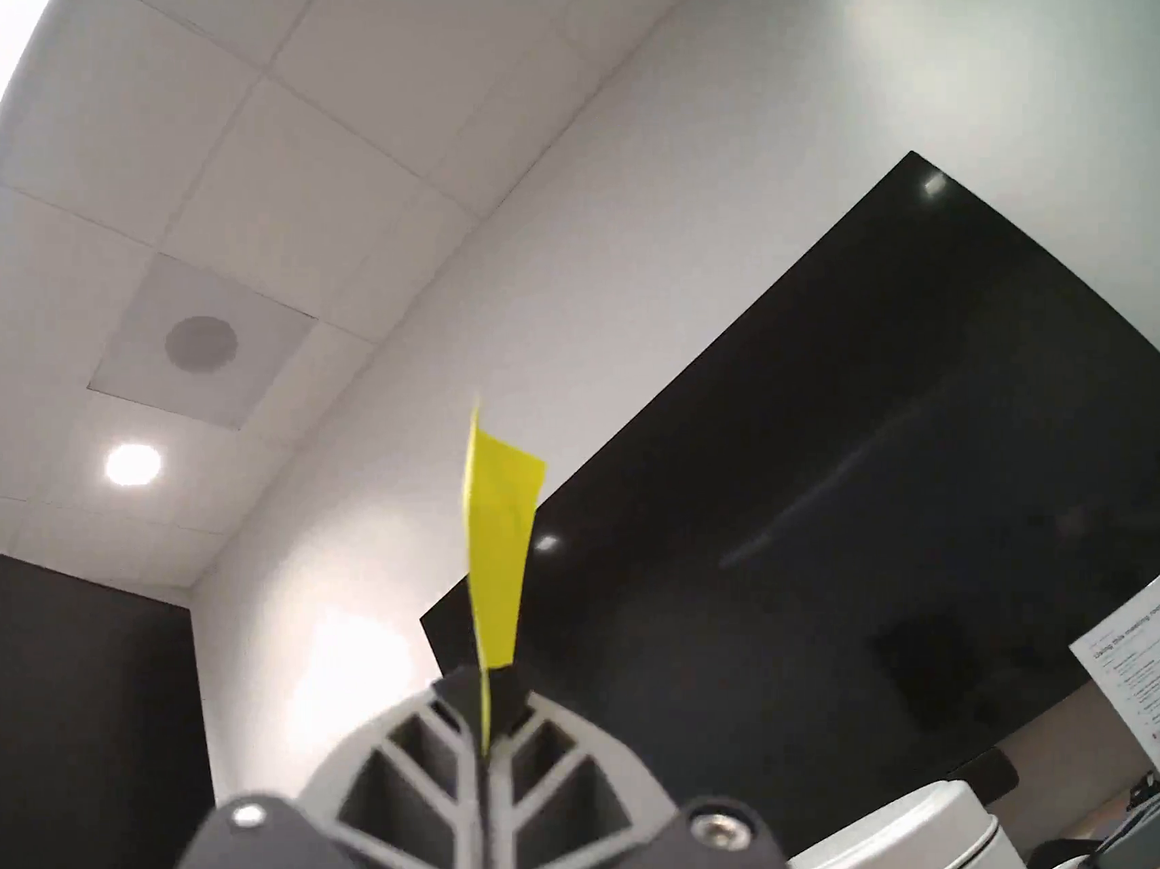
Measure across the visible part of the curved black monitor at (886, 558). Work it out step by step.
Real span ≈ 95.1 cm
Edge pixels: (696, 359), (1036, 715)
Span in the image = √((1036 − 696)² + (715 − 359)²) = 492 px
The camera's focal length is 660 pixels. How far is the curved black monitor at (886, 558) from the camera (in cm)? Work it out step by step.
Depth = focal length × real span ÷ span in the image = 660 × 95.1 ÷ 492 = 127.6 cm
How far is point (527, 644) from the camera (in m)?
1.653
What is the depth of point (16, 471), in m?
2.332
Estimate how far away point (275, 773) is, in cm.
249.8
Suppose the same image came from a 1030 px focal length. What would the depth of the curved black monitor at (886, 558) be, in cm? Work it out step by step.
Depth = focal length × real span ÷ span in the image = 1030 × 95.1 ÷ 492 = 199.1 cm
